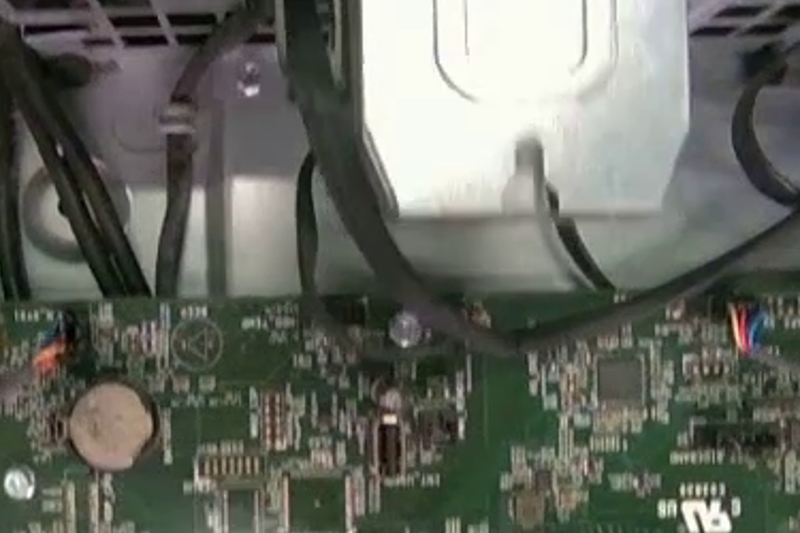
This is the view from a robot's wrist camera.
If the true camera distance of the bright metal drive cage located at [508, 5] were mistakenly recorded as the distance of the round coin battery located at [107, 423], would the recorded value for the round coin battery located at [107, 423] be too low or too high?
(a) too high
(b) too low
b
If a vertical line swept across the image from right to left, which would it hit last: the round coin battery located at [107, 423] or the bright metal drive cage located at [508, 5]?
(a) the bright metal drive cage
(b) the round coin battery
b
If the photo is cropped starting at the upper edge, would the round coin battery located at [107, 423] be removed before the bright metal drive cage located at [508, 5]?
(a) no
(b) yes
a
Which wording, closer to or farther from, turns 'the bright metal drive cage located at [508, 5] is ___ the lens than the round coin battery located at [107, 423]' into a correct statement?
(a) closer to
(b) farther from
a
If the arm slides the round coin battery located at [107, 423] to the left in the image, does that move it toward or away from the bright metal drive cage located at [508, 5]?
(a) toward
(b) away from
b
